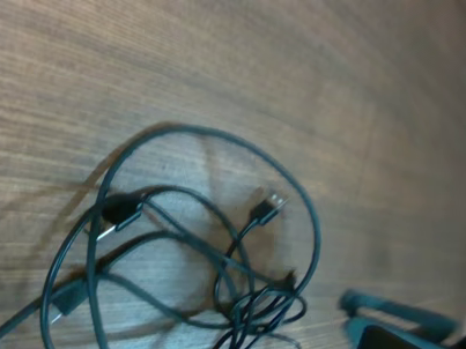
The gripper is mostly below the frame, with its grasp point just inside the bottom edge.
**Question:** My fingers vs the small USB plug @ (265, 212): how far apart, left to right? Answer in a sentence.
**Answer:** Lining my fingers up with the small USB plug @ (265, 212) takes a sideways move of 0.063 m to the right.

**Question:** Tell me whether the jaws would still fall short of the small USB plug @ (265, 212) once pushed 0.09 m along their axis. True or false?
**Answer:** true

